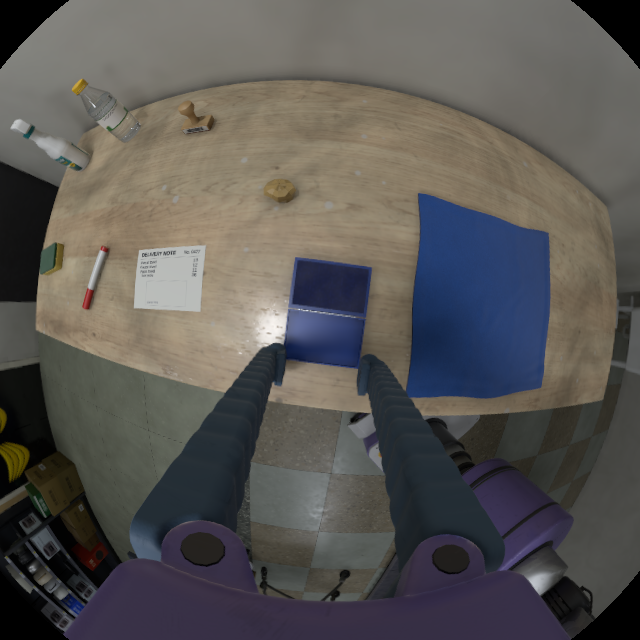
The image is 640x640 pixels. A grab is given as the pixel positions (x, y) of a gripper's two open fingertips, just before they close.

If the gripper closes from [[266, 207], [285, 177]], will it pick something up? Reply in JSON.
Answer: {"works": true}

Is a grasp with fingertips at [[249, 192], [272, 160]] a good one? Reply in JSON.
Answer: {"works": false, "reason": "misses"}

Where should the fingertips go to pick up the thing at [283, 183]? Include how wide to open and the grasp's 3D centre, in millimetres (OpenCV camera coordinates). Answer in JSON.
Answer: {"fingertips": [[275, 216], [293, 174]], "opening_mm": 78, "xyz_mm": [-54, -189, 335]}

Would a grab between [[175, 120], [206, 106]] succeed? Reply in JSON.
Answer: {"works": true}

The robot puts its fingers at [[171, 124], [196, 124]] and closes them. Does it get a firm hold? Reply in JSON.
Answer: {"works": false, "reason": "slips"}

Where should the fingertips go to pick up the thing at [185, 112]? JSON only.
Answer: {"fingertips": [[179, 117], [200, 113]]}

